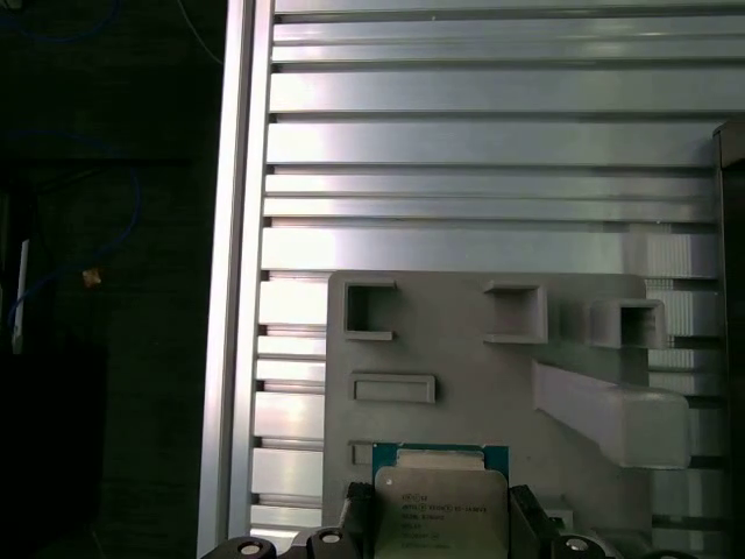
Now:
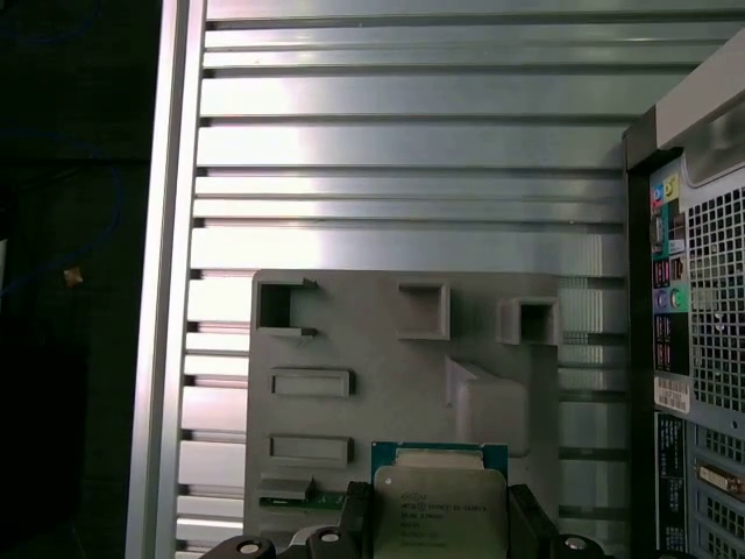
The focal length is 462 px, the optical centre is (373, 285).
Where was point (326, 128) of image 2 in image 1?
[401, 125]
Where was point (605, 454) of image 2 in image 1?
[699, 462]
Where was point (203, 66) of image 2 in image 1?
[271, 61]
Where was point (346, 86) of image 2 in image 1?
[421, 82]
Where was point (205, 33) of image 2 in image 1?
[274, 26]
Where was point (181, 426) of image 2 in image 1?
[253, 433]
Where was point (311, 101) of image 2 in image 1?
[385, 97]
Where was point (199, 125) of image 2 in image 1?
[268, 121]
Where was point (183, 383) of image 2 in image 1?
[254, 388]
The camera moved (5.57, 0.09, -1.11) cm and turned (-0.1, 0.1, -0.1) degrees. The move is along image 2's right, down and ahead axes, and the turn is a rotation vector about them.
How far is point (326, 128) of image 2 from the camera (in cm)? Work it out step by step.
In image 1: (401, 125)
Lens distortion: small
Corrected for the turn = (401, 125) rotated by (0.1, -0.1, 0.1) degrees = (400, 124)
Shift in x = 400 - 326 = 74 px
Pixels from centre = 400 - 373 = 27 px
Depth = (focal length * move right - pixels from centre * move ahead) / shift = (462 * 5.57 - 27 * (-1.11)) / 74 = (2573.34 - (-29.97)) / 74 = 2603.31 / 74 = 35.2 cm
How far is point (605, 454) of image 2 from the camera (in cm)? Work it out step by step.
In image 1: (699, 462)
Lens distortion: small
Corrected for the turn = (699, 462) rotated by (0.1, -0.1, 0.1) degrees = (697, 461)
Shift in x = 697 - 605 = 92 px
Pixels from centre = 697 - 373 = 324 px
Depth = (focal length * move right - pixels from centre * move ahead) / shift = (462 * 5.57 - 324 * (-1.11)) / 92 = (2573.34 - (-359.64)) / 92 = 2932.98 / 92 = 31.9 cm
